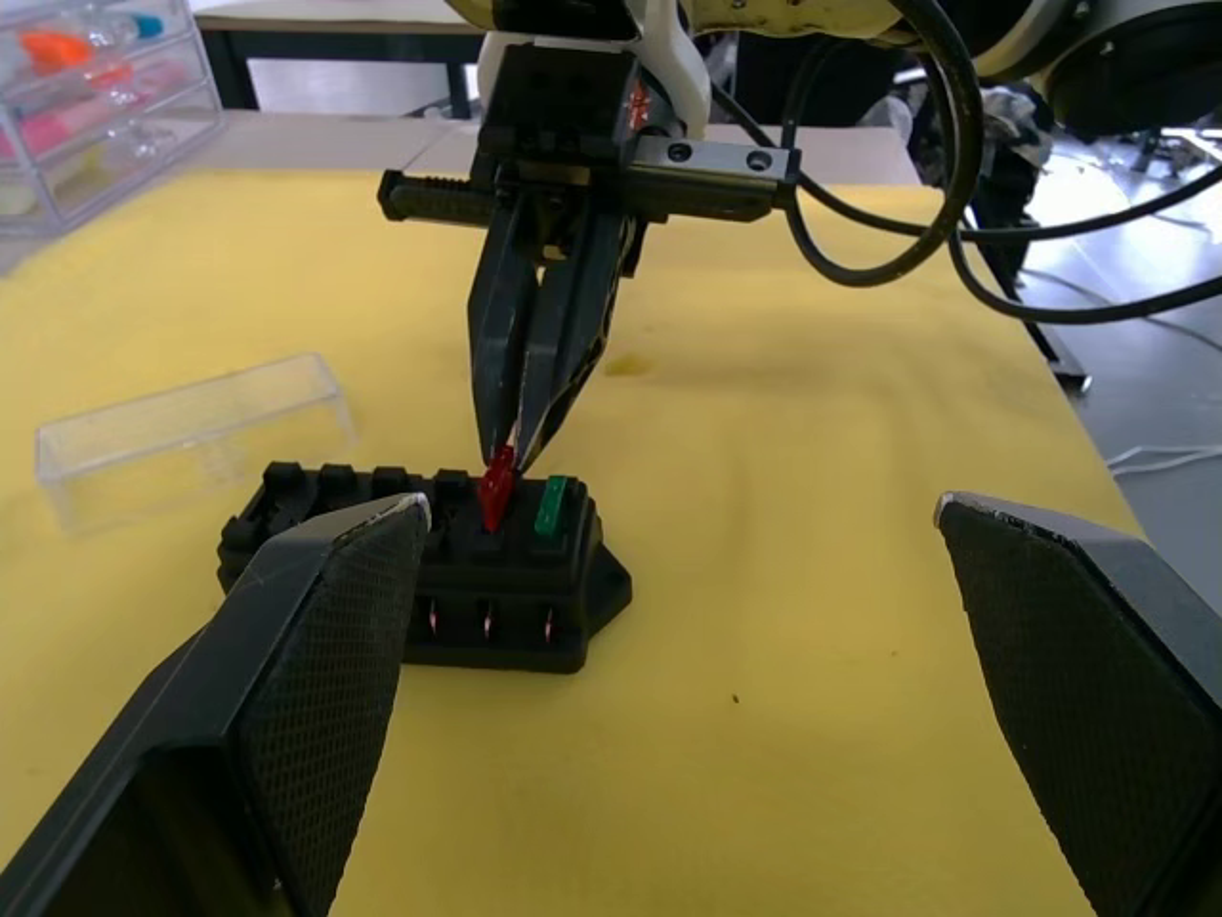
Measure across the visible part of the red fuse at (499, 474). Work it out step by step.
Physical size ≈ 2.2 cm
Edges: (483, 528), (509, 444)
Size in the image = sqrt((509 - 483)^2 + (528 - 444)^2) = 88 px
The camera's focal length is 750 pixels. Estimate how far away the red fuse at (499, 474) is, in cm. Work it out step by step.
Depth = focal length * physical size / size in the image = 750 * 2.2 / 88 = 18.8 cm
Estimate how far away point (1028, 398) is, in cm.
27.6
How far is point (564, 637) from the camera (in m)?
0.174
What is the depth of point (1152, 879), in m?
0.062
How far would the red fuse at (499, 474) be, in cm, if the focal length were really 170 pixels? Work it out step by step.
Depth = focal length * physical size / size in the image = 170 * 2.2 / 88 = 4.3 cm
